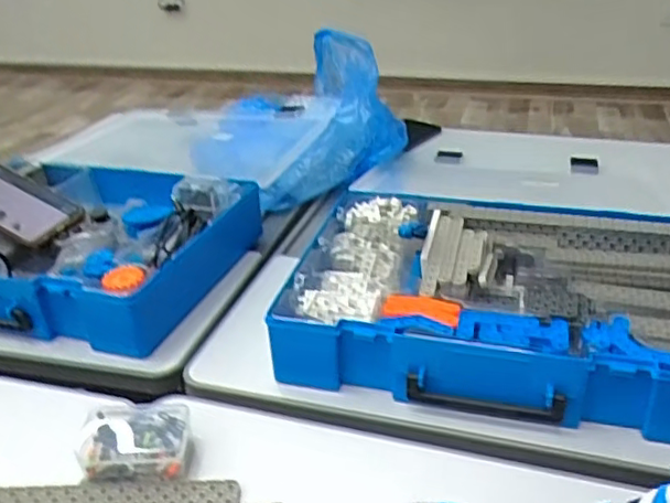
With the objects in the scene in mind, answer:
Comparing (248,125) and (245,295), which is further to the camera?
(248,125)

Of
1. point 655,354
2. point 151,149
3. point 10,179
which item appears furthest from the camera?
point 151,149

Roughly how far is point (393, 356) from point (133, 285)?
0.24m

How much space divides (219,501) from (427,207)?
0.38 metres

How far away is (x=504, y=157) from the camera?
100.1 centimetres

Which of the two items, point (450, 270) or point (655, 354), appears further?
point (450, 270)

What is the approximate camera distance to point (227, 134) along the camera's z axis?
100.9 centimetres

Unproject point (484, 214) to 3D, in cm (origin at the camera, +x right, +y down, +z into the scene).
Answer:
(15.4, -3.8, 68.9)

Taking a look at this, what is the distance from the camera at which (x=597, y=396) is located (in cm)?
49.3

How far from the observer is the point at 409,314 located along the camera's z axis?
21.35 inches

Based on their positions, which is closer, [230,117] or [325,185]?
[325,185]

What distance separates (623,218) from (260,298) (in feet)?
1.35

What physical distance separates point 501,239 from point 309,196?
11.88 inches

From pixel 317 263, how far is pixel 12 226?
0.34 metres

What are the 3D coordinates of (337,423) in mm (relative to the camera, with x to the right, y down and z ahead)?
(2, 135, 529)

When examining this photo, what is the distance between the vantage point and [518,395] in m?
0.50

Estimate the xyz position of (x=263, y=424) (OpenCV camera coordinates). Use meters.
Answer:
(-0.056, 0.135, 0.528)

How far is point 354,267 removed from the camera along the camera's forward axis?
65.9 centimetres

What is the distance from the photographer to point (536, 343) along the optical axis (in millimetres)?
508

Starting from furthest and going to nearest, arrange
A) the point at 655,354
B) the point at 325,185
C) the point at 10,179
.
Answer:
the point at 325,185 → the point at 10,179 → the point at 655,354

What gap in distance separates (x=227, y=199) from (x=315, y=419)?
305mm

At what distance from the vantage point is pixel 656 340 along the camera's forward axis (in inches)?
20.26

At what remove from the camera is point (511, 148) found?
1.01 meters
